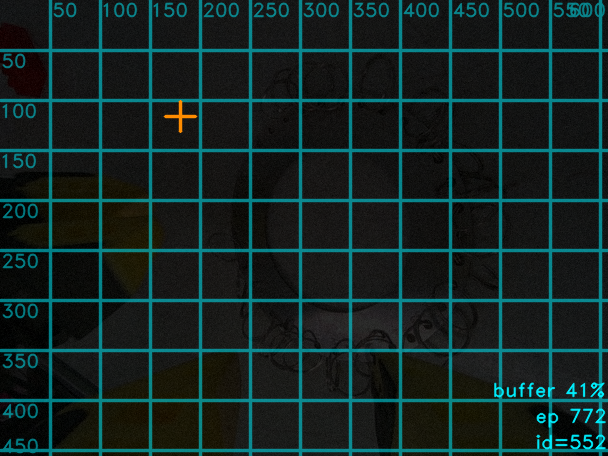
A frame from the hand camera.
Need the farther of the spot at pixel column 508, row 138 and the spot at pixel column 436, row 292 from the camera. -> The spot at pixel column 436, row 292.
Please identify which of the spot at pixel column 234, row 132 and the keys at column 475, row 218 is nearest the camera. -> The keys at column 475, row 218.
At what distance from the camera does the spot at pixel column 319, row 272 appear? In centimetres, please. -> 20.5 centimeters.
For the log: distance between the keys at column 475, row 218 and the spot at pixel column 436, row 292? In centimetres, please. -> 3.7 centimeters.
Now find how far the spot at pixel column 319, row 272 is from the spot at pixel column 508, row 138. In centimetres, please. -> 11.0 centimeters.
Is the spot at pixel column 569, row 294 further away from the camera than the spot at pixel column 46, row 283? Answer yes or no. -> No.
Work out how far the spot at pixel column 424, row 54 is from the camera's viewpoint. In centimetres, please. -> 16.0 centimeters.
